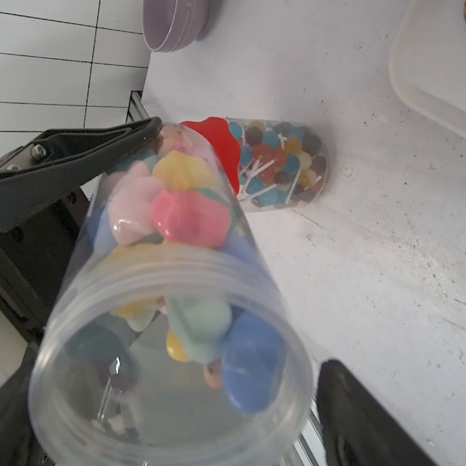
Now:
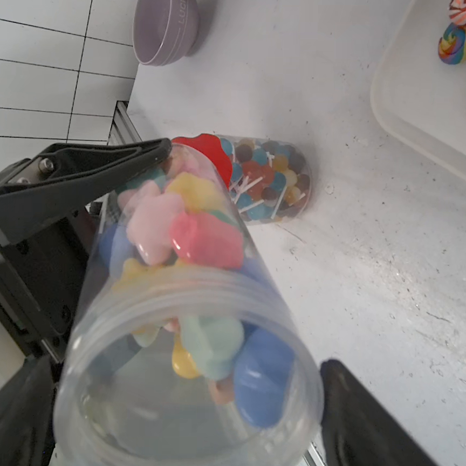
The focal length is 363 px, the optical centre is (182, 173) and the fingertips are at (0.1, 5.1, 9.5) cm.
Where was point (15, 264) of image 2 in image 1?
[9, 252]
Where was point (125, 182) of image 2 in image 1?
[115, 164]
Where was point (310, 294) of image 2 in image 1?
[329, 281]
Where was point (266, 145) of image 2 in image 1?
[278, 127]
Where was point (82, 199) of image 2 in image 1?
[72, 183]
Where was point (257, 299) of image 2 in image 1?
[244, 280]
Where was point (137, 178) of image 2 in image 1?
[127, 159]
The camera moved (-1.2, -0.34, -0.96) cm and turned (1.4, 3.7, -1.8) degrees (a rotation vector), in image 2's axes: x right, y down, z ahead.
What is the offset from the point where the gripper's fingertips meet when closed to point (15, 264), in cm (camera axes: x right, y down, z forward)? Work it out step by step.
Same point in image 1: (9, 252)
Lens distortion: small
Without the rotation = (9, 252) rotated by (-1.4, -3.7, 1.8) degrees = (-24, 258)
Shift in x = -24 - 15 = -39 px
Pixels from centre = -24 - 182 = -206 px
Depth = (focal length * move right - pixels from centre * move ahead) / shift = (363 * (-1.2) - (-206) * (-0.96)) / (-39) = (-435.6 - 197.76) / (-39) = -633.36 / (-39) = 16.2 cm
Right of the camera ≈ -7.5 cm
Down from the camera ≈ 3.8 cm
Offset = (right, down, depth) - fingertips = (-7.5, 3.8, 16.2) - (0.1, 5.1, 9.5) = (-7.6, -1.3, 6.7) cm
Between the fingers? no
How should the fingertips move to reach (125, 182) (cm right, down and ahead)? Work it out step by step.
Same point in image 1: (115, 164)
Lens distortion: small
Without the rotation = (115, 164) rotated by (-1.4, -3.7, 1.8) degrees = (91, 170)
Shift in x = 91 - 125 = -34 px
Pixels from centre = 91 - 182 = -91 px
Depth = (focal length * move right - pixels from centre * move ahead) / shift = (363 * (-1.2) - (-91) * (-0.96)) / (-34) = (-435.6 - 87.36) / (-34) = -522.96 / (-34) = 15.4 cm
Right of the camera = (x - centre x) * depth / focal length = (125 - 182) * 15.4 / 363 = -2.4 cm
Down from the camera = (y - centre y) * depth / focal length = (182 - 173) * 15.4 / 363 = 0.4 cm
Offset = (right, down, depth) - fingertips = (-2.4, 0.4, 15.4) - (0.1, 5.1, 9.5) = (-2.5, -4.7, 5.9) cm
Between the fingers? no
